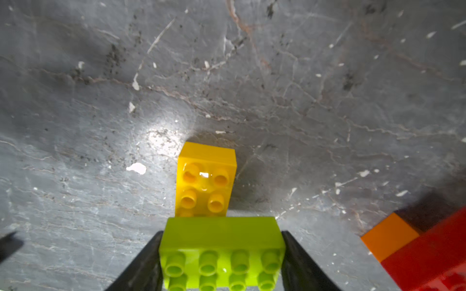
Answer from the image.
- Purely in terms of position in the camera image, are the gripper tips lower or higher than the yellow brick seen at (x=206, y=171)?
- lower
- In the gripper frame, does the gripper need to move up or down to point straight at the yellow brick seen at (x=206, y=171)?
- up
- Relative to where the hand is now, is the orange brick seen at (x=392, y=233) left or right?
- right
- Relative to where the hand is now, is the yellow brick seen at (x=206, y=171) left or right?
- left
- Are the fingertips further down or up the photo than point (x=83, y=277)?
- up
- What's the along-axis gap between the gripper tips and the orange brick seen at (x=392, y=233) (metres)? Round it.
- about 0.02 m
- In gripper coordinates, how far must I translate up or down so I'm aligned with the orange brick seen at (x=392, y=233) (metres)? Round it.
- 0.02 m down
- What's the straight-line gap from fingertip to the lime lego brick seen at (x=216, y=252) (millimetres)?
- about 12 mm
